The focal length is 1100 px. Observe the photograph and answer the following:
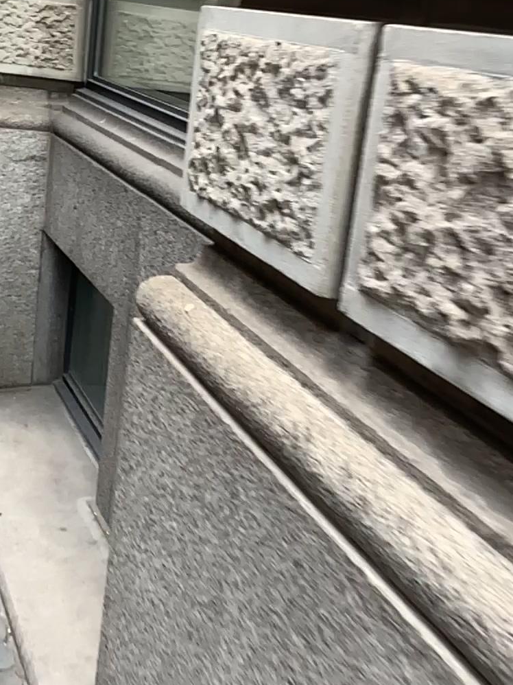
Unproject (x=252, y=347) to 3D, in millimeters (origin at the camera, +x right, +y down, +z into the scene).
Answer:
(-5, 6, 1269)

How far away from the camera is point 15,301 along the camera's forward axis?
3800mm

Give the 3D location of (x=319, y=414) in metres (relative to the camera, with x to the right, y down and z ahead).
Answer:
(0.06, 0.07, 1.10)

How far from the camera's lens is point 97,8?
11.9 feet

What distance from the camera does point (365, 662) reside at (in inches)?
37.1

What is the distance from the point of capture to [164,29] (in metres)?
3.74

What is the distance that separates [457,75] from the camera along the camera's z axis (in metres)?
0.89

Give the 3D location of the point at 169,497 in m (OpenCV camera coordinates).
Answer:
(-0.12, 0.21, 1.46)

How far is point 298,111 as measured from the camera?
1176mm

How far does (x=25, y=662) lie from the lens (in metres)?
2.38

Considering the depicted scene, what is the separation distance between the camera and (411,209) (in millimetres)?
956

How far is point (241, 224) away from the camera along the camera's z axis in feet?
4.36
